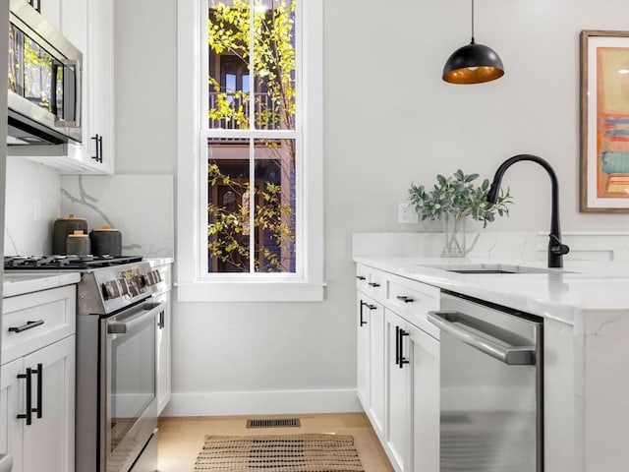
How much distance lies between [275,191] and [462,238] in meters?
1.11

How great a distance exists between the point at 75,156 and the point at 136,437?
122 centimetres

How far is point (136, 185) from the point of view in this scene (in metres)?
2.97

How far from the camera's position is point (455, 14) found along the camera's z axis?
310cm

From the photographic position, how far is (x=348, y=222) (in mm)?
3076

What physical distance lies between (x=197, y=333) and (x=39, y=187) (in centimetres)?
112

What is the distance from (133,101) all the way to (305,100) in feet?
3.17

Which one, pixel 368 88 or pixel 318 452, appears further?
pixel 368 88

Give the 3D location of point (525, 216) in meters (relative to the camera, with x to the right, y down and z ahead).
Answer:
(1.23, -0.11, 3.12)

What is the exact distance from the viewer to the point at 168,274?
2.91 meters

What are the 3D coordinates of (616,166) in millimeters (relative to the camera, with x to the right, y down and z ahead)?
(1785, -409, 3152)

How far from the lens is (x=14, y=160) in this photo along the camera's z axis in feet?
7.74

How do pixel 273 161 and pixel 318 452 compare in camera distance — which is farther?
pixel 273 161

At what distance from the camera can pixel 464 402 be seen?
50.0 inches

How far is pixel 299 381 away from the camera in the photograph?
10.0 feet

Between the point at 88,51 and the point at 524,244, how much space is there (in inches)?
99.6

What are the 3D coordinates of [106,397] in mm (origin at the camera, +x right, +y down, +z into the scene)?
(-646, 502, 1659)

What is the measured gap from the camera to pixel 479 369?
3.82 feet

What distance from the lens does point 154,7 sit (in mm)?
2992

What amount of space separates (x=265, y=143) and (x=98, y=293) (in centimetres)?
170

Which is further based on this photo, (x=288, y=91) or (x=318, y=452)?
(x=288, y=91)
